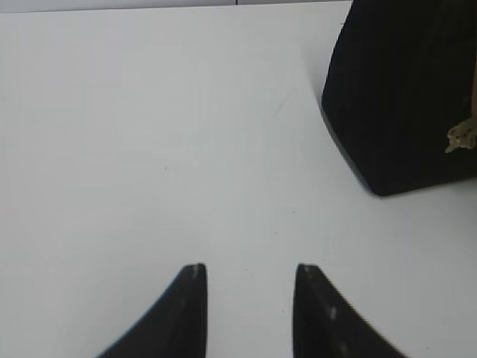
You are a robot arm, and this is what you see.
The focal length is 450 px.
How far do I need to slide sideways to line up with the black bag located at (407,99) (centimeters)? right by 13.1 cm
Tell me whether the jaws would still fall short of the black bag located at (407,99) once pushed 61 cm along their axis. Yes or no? no
